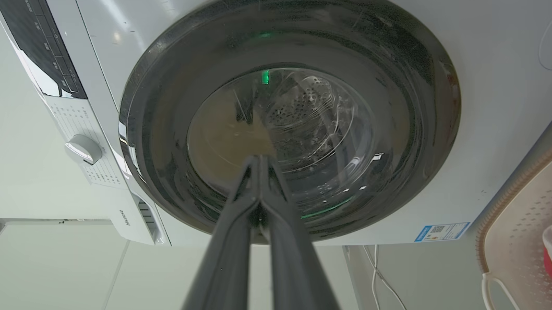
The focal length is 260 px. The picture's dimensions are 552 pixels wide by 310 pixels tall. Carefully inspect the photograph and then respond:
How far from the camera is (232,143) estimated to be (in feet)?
1.489

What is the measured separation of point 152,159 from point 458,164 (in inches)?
21.45

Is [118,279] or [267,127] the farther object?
[118,279]

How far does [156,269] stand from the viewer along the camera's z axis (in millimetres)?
1452

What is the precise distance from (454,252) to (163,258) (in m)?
1.436

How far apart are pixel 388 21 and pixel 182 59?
24.1 centimetres

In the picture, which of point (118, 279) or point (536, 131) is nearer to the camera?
point (536, 131)

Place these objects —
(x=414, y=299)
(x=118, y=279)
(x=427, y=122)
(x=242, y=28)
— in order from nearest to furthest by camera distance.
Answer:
(x=242, y=28)
(x=427, y=122)
(x=414, y=299)
(x=118, y=279)

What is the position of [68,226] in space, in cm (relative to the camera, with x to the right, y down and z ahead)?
(-137.7, 48.1, 158.8)

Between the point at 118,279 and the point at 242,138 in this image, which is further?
the point at 118,279

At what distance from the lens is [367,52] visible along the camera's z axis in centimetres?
30.7

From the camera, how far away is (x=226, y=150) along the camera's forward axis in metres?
0.459

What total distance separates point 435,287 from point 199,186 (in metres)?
0.771

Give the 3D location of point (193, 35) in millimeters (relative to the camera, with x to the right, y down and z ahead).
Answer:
(-94, -136, 282)

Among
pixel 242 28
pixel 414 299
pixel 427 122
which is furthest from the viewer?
pixel 414 299

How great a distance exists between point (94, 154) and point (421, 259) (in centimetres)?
95.8

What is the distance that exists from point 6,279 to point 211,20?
200.5 cm

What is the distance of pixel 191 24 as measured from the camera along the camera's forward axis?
0.278 metres

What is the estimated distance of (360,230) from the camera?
591 mm

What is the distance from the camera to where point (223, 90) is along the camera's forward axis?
362 mm

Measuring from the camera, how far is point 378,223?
0.582 meters

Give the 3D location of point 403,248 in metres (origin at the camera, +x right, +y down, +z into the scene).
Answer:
(0.451, 0.334, 0.949)

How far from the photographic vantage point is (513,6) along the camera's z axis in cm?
32.7
